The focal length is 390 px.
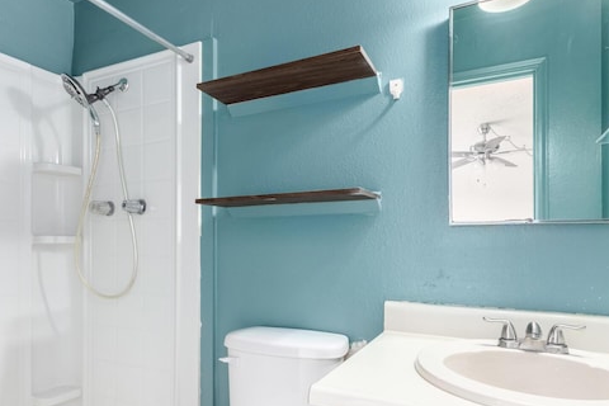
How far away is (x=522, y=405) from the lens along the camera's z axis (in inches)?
26.2

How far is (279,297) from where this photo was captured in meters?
1.45

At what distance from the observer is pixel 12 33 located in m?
1.81

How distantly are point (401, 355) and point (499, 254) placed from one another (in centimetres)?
43

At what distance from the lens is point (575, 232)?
1.06 m

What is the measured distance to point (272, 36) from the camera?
1.53 metres

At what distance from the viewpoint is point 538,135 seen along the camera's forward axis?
1.11 meters

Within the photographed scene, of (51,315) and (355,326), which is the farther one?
(51,315)

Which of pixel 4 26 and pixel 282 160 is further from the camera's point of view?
pixel 4 26

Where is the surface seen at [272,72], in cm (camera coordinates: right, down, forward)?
(-11, -42, 130)

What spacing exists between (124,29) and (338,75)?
119 cm

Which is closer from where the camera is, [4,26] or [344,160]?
[344,160]

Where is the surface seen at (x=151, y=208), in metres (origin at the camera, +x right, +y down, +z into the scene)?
(-0.67, 0.03, 1.72)

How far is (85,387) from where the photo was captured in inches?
72.8

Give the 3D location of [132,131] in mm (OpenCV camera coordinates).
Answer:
(-786, -325, 1807)

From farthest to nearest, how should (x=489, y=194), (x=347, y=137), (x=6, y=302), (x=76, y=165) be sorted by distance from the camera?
(x=76, y=165), (x=6, y=302), (x=347, y=137), (x=489, y=194)

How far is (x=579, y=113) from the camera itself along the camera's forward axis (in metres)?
1.07

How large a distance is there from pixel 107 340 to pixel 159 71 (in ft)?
4.14

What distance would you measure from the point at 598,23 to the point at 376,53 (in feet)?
1.98

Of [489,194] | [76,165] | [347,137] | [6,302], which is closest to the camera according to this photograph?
[489,194]

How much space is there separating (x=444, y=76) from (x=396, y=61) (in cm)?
17

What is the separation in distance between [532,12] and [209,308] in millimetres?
1473

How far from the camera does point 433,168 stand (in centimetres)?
124
